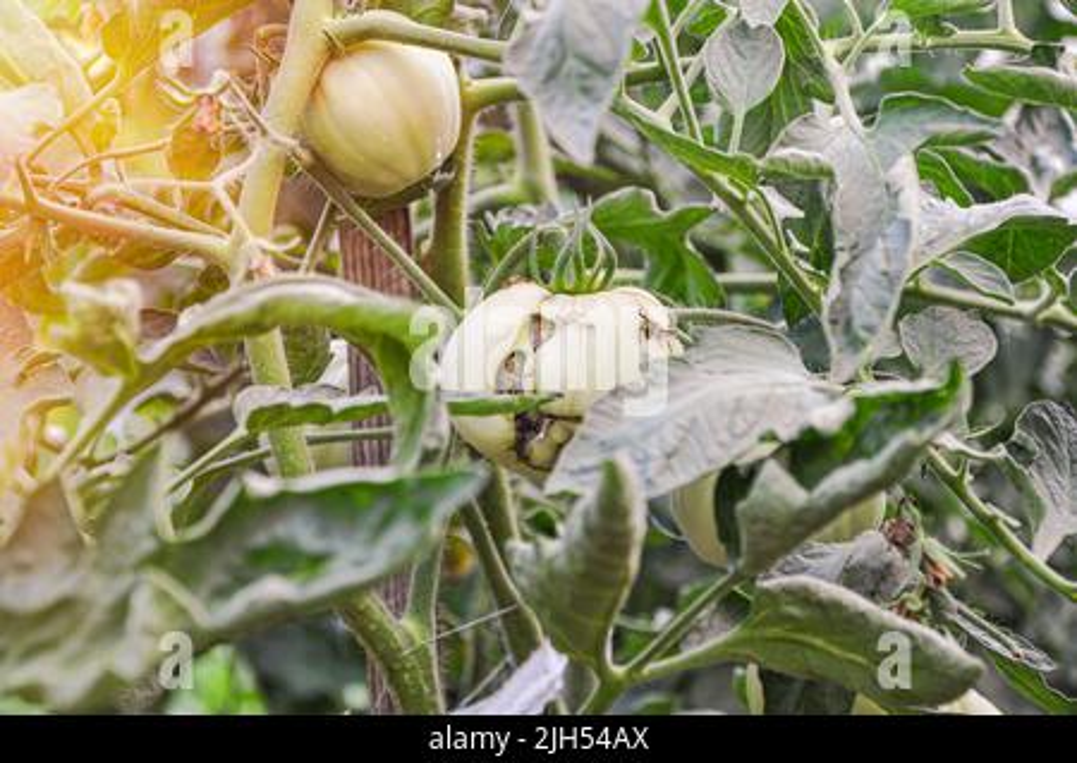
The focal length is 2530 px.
> What distance separates the unripe tomato at x=549, y=362 from the camera? Use centimetres.
75.5 centimeters
> The tomato calyx or the surface at x=652, y=460, farther from camera?
the tomato calyx
> The surface at x=166, y=22 or the surface at x=671, y=441: which one is farther away from the camera?
the surface at x=166, y=22
